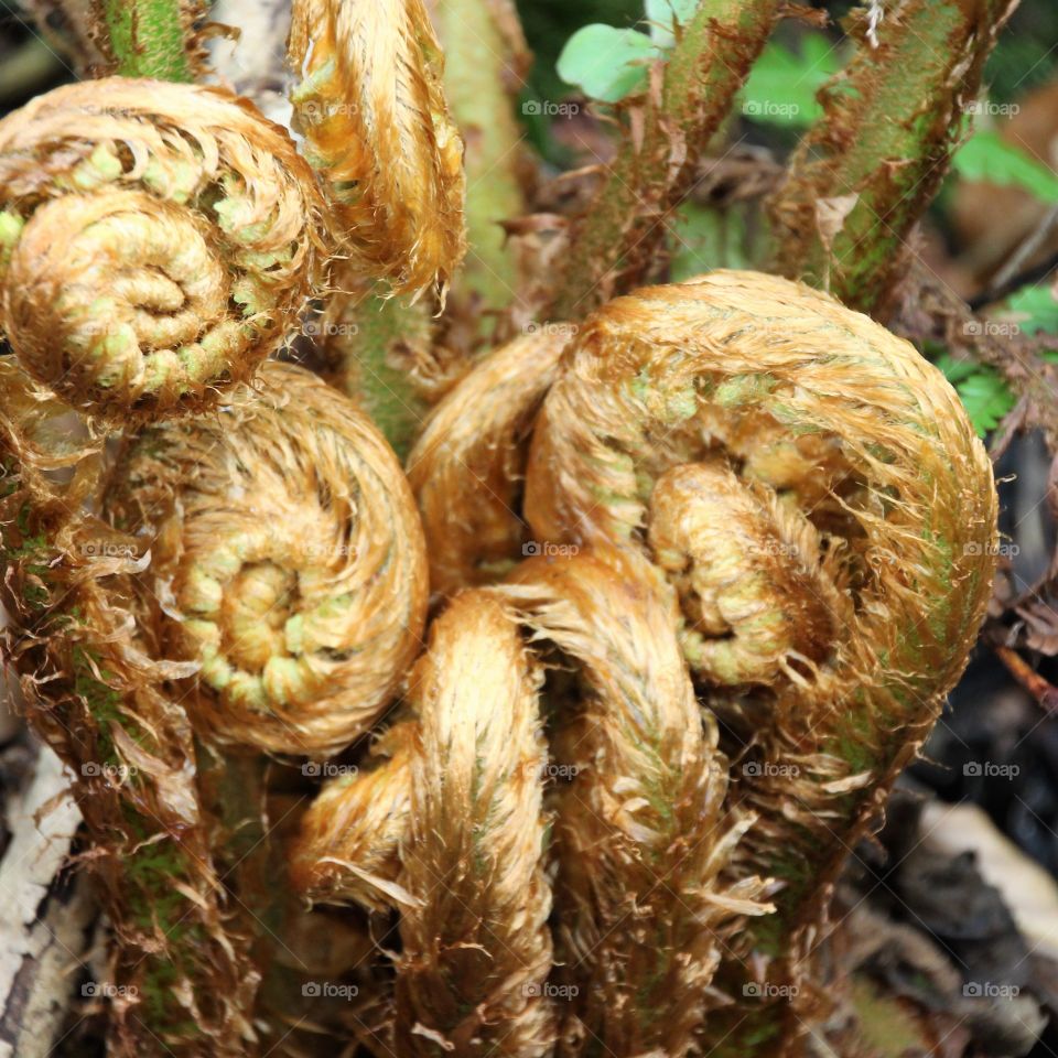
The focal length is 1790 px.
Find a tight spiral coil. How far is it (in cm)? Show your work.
Pixel: (746, 552)
Edge pixels: (647, 293), (796, 1032)
Apparent span = √((796 − 647)² + (1032 − 293)²) = 754 px
Real span ≈ 8.8 cm
Depth = focal length × real span / apparent span = 1790 × 8.8 / 754 = 20.9 cm
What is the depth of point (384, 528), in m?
0.211
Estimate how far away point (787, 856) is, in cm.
21.8
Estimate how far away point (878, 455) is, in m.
0.202
